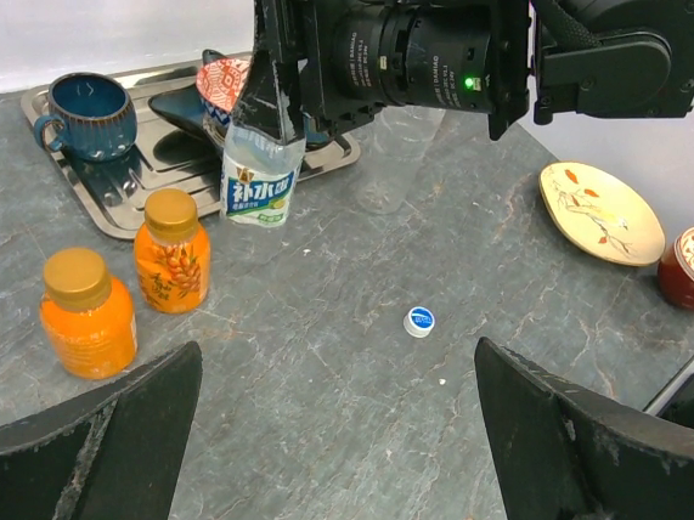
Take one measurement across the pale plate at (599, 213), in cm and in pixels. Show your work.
Real span: about 20.1 cm
Edge pixels: (541, 175), (660, 254)
Span in pixels = sqrt((660 - 541)^2 + (254 - 175)^2) = 143 px
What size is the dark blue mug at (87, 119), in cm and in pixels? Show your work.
Real span: about 9.3 cm
Edge pixels: (78, 156), (99, 74)
Span in pixels = sqrt((99 - 78)^2 + (156 - 74)^2) = 85 px
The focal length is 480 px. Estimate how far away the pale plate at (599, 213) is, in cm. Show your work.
Depth = focal length * real span / span in pixels = 480 * 20.1 / 143 = 67.5 cm
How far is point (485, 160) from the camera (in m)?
0.725
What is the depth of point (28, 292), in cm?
42.5
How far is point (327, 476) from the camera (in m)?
0.403
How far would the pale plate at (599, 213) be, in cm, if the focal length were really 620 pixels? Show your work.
Depth = focal length * real span / span in pixels = 620 * 20.1 / 143 = 87.1 cm
